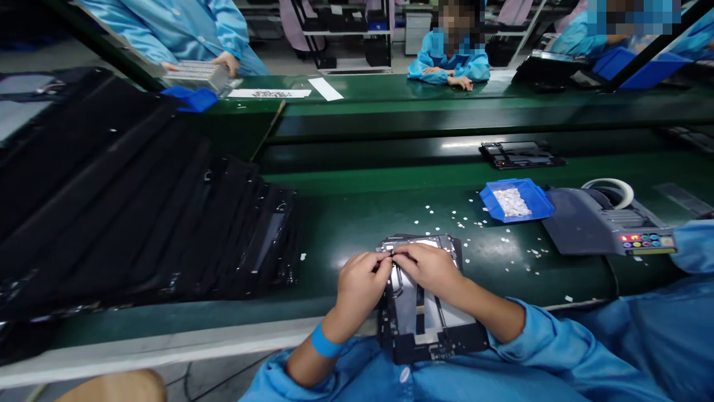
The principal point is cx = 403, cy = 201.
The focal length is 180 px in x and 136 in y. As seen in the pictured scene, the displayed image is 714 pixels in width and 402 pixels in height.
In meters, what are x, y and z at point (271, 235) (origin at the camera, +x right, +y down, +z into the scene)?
(-0.232, 0.080, 0.312)

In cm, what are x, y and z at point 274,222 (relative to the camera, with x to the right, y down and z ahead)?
(-23.5, 5.1, 32.4)

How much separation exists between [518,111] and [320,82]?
1068 mm

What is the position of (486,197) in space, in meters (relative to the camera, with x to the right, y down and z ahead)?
(0.222, -0.012, 0.472)

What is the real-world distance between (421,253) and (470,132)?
1.005m

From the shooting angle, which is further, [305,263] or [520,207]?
[520,207]

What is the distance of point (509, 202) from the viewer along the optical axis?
48.2cm

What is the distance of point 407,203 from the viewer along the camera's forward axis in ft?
1.583

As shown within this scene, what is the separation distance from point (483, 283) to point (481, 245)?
0.345 ft

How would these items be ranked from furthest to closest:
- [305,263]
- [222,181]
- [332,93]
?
[332,93], [305,263], [222,181]

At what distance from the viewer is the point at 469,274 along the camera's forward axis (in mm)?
381

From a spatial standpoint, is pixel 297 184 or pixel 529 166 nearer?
pixel 297 184

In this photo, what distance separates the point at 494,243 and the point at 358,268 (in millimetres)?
323

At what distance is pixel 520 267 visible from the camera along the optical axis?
39.7 centimetres

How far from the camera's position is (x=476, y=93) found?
0.924 m

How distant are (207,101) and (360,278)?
1053 millimetres

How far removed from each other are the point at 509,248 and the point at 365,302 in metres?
0.349

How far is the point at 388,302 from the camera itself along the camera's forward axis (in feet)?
1.054

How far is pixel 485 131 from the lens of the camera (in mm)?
1012

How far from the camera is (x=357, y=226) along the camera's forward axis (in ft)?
1.434

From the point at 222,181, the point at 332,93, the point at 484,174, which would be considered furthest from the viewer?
the point at 332,93

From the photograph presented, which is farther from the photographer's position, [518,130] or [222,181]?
[518,130]

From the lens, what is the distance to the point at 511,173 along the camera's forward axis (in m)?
0.563
